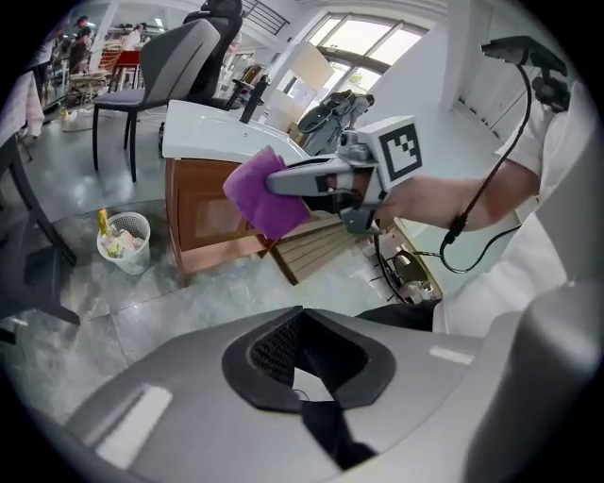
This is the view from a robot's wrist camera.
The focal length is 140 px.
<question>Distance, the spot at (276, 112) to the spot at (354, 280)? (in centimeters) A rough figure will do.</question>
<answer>378 cm</answer>
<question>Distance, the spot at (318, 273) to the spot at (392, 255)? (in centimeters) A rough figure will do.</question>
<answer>174 cm</answer>
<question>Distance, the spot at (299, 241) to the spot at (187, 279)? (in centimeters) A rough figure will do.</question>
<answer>96 cm</answer>
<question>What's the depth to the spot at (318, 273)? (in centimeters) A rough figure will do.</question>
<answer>142 cm</answer>
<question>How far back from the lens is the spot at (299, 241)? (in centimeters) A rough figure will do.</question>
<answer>135 cm</answer>
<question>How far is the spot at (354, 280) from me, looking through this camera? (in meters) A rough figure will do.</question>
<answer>1.71 m</answer>
